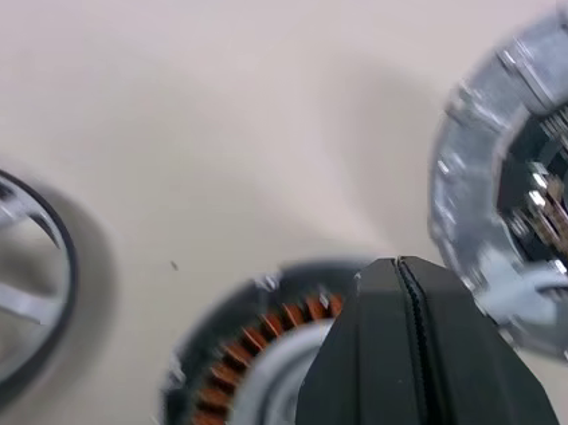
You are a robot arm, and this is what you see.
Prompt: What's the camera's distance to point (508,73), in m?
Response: About 0.122 meters from the camera.

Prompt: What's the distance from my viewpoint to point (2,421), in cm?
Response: 13.9 centimeters from the camera.

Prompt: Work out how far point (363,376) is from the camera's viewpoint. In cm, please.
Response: Depth: 6.4 centimeters.

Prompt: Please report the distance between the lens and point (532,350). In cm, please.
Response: 13.2 centimeters, roughly.

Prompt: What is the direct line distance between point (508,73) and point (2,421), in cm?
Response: ~15.3 centimeters

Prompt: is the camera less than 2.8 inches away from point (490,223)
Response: no

